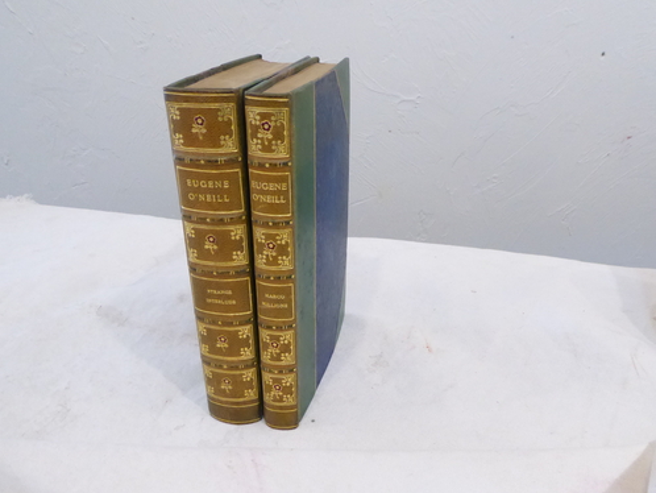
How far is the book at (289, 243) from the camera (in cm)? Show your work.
Opposite edges: (296, 61), (296, 427)
Actual size ≈ 24.5 cm
Size in the image = 427 - 61 = 366 px
Focal length ≈ 570 px
Distance = focal length × actual size / size in the image = 570 × 24.5 / 366 = 38.2 cm
